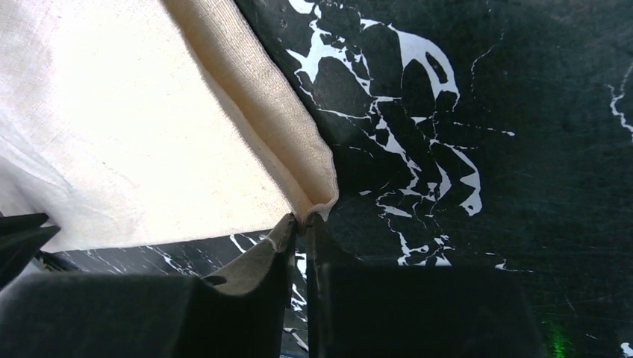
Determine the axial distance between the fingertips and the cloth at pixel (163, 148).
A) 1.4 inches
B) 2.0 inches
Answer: B
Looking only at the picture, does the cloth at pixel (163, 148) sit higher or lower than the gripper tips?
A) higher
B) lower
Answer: A
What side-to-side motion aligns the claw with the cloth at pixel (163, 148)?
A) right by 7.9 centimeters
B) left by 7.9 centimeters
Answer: B
